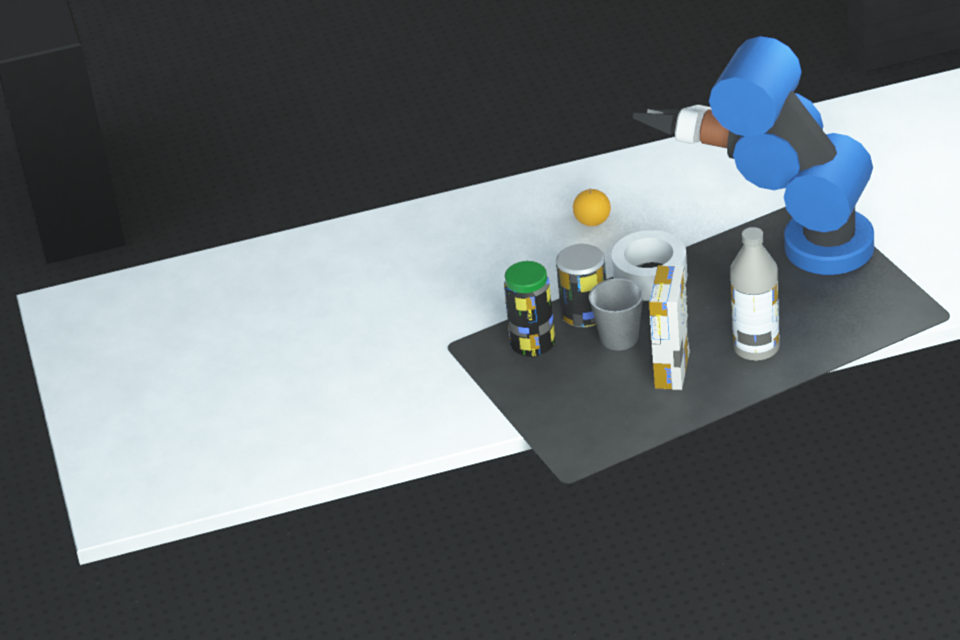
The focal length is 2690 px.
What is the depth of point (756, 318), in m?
3.940
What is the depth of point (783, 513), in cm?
470.0
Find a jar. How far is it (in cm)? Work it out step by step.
Location: (529, 308)
Edge pixels: (524, 261), (533, 355)
Size in the image = √((533 − 524)² + (355 − 261)²) = 94 px
Real size ≈ 14.7 cm
Depth = focal length × real size ÷ size in the image = 2690 × 14.7 ÷ 94 = 420.7 cm
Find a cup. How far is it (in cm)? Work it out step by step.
Location: (617, 312)
Edge pixels: (616, 279), (616, 349)
Size in the image = 349 − 279 = 70 px
Real size ≈ 10.6 cm
Depth = focal length × real size ÷ size in the image = 2690 × 10.6 ÷ 70 = 407.3 cm
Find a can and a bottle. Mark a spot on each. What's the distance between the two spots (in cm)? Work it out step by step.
Can: at (579, 282), depth ≈ 402.7 cm
Bottle: at (754, 299), depth ≈ 391.7 cm
Difference in the image plane ≈ 25.2 cm
Depth difference = 402.7 − 391.7 = 11.0 cm
Total distance = √(difference in the image plane² + depth difference²) = √(25.2² + 11.0²) = 27.5 cm
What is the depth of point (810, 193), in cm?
405.3
